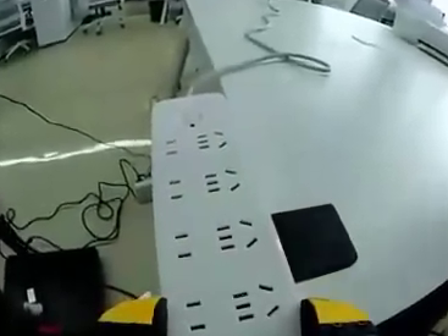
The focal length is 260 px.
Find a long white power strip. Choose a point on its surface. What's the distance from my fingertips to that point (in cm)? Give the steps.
Where the fingertips would meet: pixel (224, 281), depth ≈ 12.4 cm
Long white power strip: pixel (227, 282), depth ≈ 13.2 cm
Forward = object depth - fingertip depth = 13.2 - 12.4 = 0.8 cm
Right of the fingertips ≈ 0.2 cm
Down from the fingertips ≈ 0.4 cm
Total distance = √(forward² + right² + down²) = √(0.8² + 0.2² + 0.4²) = 0.9 cm
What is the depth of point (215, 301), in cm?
12.5
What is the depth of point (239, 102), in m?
0.27
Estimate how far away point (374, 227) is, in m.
0.18
